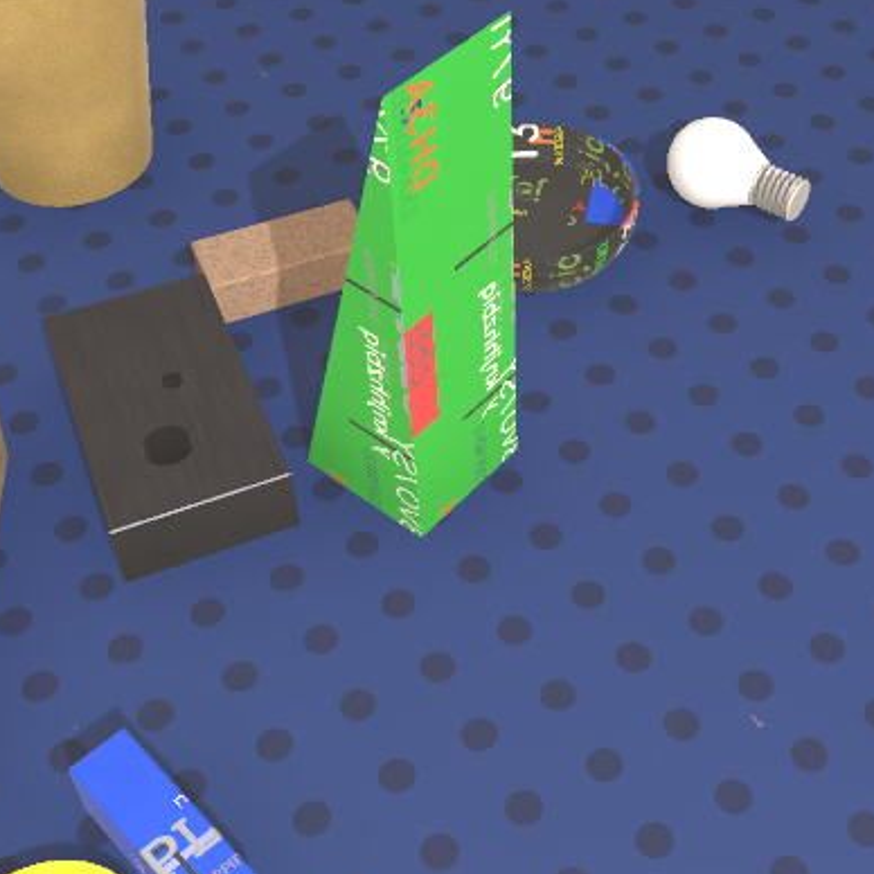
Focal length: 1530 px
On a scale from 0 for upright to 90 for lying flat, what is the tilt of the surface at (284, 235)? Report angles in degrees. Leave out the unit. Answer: 90
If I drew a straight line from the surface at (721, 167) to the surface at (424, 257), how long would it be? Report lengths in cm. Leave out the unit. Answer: 19.2
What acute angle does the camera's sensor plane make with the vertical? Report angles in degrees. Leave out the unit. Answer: 49
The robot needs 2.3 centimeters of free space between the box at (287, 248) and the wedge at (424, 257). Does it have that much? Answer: yes
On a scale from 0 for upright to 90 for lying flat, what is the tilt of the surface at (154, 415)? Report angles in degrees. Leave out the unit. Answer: 89
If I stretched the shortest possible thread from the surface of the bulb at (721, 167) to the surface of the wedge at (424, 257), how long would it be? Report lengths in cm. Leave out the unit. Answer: 12.8
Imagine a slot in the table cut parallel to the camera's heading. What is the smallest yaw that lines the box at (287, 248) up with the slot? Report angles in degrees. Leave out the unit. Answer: 72
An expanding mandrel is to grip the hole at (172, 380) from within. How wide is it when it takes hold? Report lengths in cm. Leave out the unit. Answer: 0.7
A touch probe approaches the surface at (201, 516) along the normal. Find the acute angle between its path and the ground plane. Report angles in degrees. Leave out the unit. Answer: 1
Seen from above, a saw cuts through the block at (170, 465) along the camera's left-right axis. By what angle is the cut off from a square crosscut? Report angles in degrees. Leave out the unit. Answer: 18
